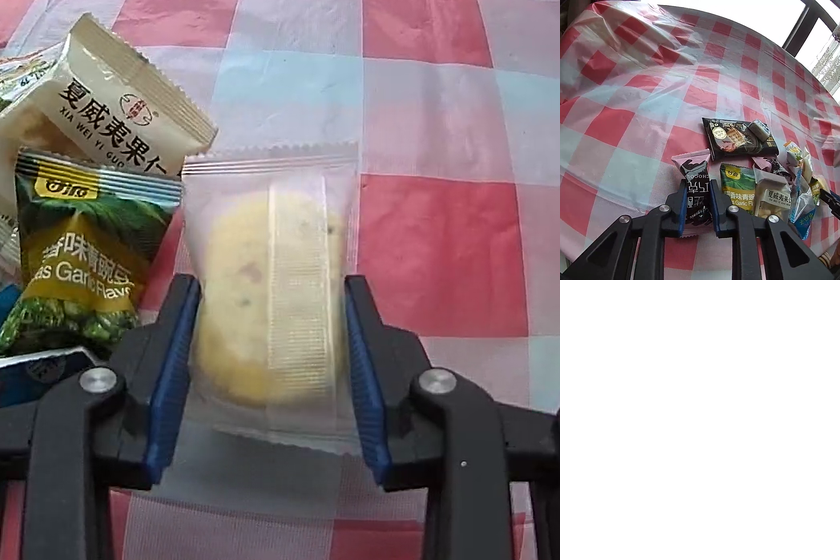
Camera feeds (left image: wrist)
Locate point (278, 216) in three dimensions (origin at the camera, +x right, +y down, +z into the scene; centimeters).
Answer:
(0.0, -1.6, 12.1)

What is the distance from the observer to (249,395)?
0.370 feet

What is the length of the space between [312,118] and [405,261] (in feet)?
0.205

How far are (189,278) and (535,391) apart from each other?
0.107 m

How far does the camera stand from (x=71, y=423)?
0.073 m

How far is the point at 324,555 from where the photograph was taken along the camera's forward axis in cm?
12.4

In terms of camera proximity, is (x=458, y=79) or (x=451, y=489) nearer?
(x=451, y=489)

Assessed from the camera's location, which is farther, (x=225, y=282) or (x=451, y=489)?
(x=225, y=282)

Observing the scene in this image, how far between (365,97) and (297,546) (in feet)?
0.505

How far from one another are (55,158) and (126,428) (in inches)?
3.63

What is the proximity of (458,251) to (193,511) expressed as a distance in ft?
0.368

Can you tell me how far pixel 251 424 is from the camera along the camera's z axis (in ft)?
0.383

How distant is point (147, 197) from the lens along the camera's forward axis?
0.463ft

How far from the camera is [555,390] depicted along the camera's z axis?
0.135m

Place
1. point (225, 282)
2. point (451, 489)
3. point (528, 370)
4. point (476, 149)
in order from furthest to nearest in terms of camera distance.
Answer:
point (476, 149) > point (528, 370) > point (225, 282) > point (451, 489)

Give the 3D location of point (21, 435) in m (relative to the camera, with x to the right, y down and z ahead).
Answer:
(-0.043, 0.029, 0.074)

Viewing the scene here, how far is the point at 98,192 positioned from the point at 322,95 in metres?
0.092

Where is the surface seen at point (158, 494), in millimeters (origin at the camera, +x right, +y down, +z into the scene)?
(-33, 63, 130)

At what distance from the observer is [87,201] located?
13.0 centimetres

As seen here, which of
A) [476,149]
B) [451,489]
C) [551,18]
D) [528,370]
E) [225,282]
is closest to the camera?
[451,489]

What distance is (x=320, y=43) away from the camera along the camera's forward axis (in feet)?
0.601

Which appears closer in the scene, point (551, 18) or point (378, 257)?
point (378, 257)

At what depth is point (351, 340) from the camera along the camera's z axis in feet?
0.344
